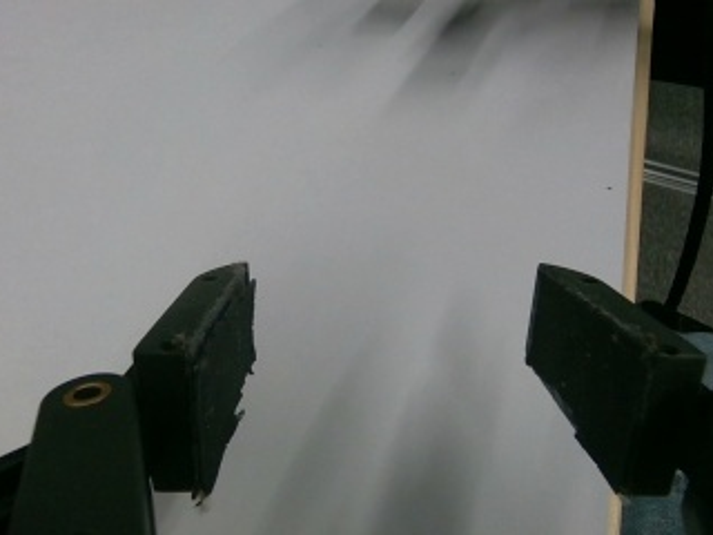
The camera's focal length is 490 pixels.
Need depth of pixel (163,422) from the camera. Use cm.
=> 6.9 centimeters
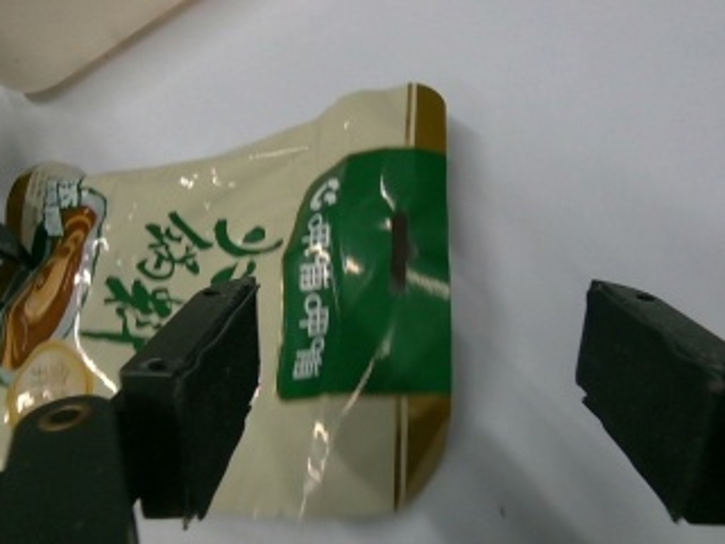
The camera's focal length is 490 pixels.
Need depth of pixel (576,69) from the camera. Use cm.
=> 17.4 centimeters
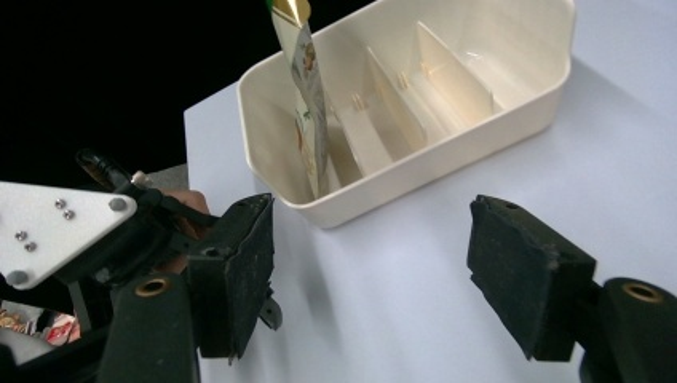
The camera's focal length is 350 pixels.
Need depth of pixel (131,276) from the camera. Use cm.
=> 22.0 centimeters
